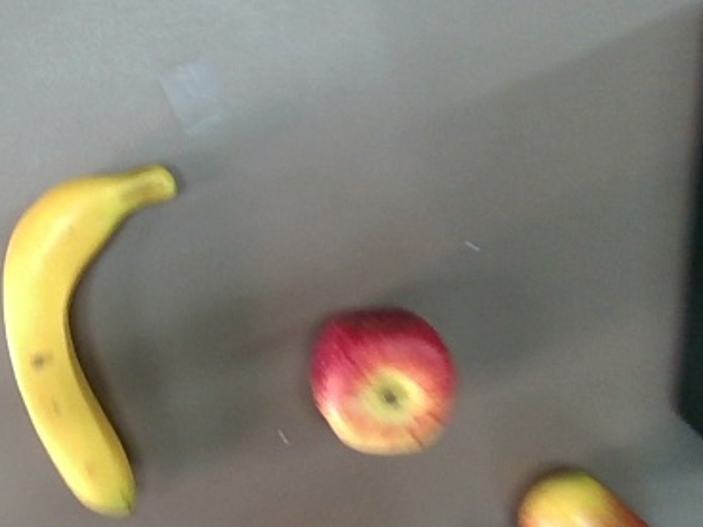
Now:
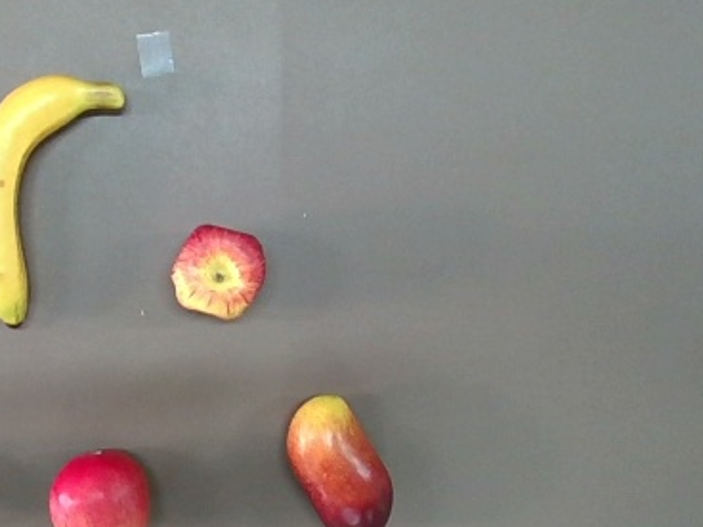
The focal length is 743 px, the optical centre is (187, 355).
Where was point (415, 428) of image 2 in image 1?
[690, 468]
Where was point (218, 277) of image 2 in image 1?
[390, 400]
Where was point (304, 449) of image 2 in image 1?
out of view
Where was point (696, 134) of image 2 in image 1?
out of view
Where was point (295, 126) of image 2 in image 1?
[427, 128]
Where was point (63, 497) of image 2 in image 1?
out of view
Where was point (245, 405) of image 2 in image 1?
[449, 505]
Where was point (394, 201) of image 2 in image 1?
[600, 184]
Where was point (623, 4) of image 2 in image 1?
out of view
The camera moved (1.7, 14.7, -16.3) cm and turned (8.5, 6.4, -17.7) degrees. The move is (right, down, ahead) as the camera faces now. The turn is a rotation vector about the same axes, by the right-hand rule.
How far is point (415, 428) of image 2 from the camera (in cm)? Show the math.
Same point in image 1: (690, 468)
Lens distortion: small
Without the rotation = (690, 468) rotated by (-8.5, -6.4, 17.7) degrees = (526, 707)
Parallax in y = 707 - 428 = 279 px
Pixels from centre = 707 - 355 = 352 px
Depth = (focal length * move down - pixels from centre * move ahead) / parallax = (743 * 14.7 - 352 * (-16.3)) / 279 = (10922.1 - (-5737.6)) / 279 = 16659.7 / 279 = 59.7 cm
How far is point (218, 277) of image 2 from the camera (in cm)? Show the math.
Same point in image 1: (390, 400)
Lens distortion: small
Without the rotation = (390, 400) rotated by (-8.5, -6.4, 17.7) degrees = (268, 556)
Parallax in y = 556 - 277 = 279 px
Pixels from centre = 556 - 355 = 201 px
Depth = (focal length * move down - pixels from centre * move ahead) / parallax = (743 * 14.7 - 201 * (-16.3)) / 279 = (10922.1 - (-3276.3)) / 279 = 14198.4 / 279 = 50.9 cm
